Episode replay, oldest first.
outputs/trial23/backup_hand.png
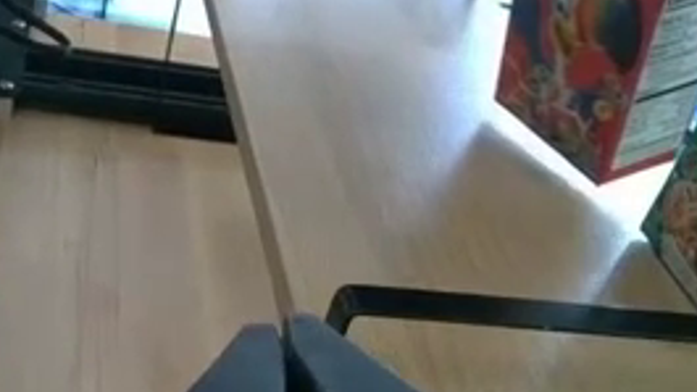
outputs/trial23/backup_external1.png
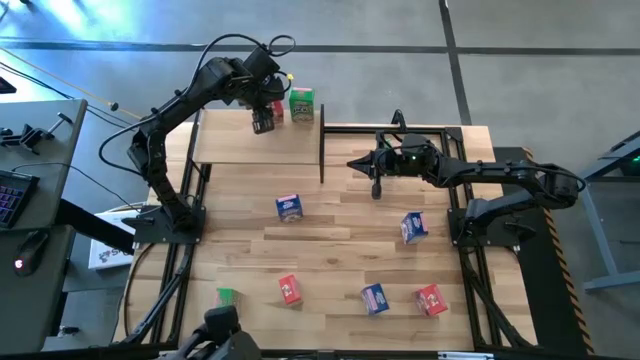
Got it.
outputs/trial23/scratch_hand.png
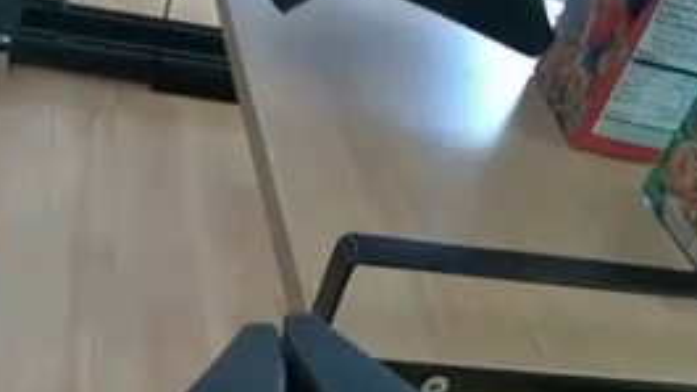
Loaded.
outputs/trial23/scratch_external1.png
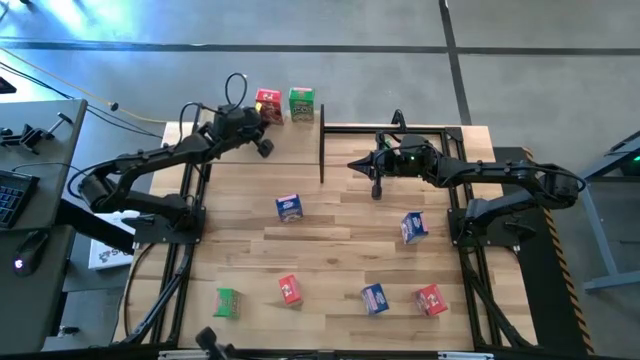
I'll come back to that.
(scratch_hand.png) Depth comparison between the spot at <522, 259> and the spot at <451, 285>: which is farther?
The spot at <451, 285>
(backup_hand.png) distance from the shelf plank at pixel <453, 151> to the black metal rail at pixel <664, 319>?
14.9cm
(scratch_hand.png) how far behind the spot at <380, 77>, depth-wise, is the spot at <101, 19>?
25.2cm
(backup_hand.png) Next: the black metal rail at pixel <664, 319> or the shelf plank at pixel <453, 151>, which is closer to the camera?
The black metal rail
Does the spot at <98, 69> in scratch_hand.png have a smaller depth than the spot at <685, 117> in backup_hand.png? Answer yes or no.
No
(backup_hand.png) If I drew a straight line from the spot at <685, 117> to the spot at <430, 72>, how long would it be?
12.9cm
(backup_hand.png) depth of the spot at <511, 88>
39.9cm
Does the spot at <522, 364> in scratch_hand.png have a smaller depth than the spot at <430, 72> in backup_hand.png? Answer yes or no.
Yes
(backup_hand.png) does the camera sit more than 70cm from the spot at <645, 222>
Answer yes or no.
No
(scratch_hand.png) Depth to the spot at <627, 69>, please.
34.4cm
